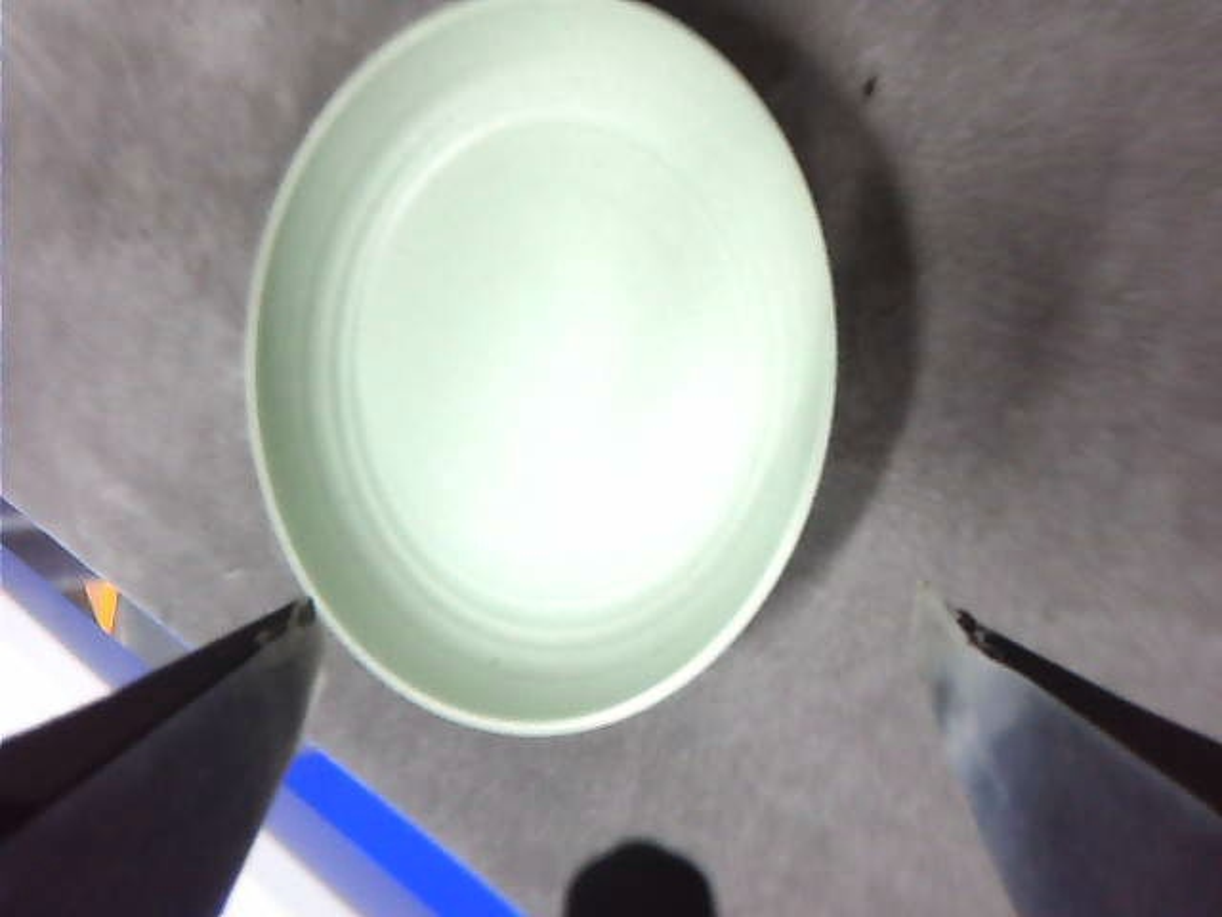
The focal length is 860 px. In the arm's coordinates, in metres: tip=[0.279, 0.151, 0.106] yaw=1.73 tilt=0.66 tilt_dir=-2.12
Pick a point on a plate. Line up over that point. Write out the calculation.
Plate: at (545, 352)
Going straight down, the gripper lands at: (777, 584)
Error right in the picture ≈ -0.076 m
Error up in the picture ≈ 0.060 m
Picture right, in the arm's axes = (cos(yaw), sin(yaw)) = (cos(1.73), sin(1.73)) = (-0.159, 0.987)
Picture up, in the arm's axes = (-sin(yaw), cos(yaw)) = (-0.987, -0.159)
Move = error right × picture right + error up × picture up = -0.076 × (-0.159, 0.987) + 0.060 × (-0.987, -0.159) = (-0.047, -0.085) m
Target = tip + move = (0.279, 0.151) + (-0.047, -0.085) = (0.232, 0.066) m
Distance to move = √((-0.047)² + (-0.085)²) = 0.097 m
Lined up to begin with (within 0.02 m)? 0.097 ≥ 0.02, so no
